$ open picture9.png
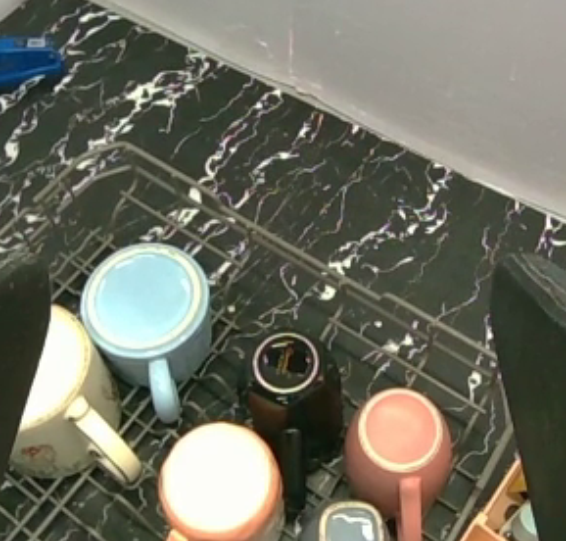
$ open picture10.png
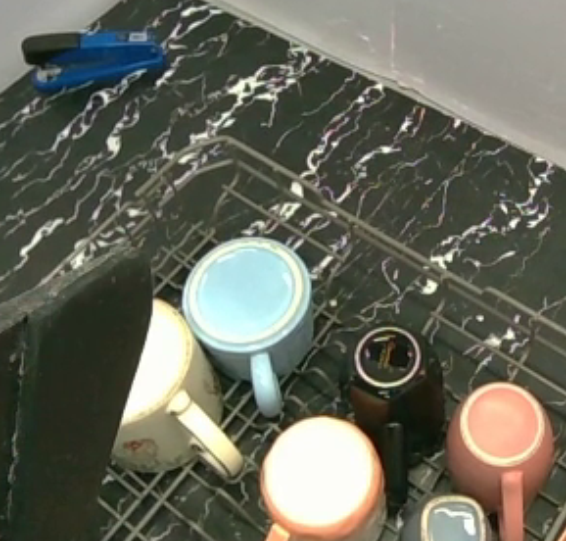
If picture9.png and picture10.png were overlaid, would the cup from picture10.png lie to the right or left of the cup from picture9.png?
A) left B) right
B
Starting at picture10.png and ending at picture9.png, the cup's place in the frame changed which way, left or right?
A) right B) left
B
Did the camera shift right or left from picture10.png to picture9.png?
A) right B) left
A
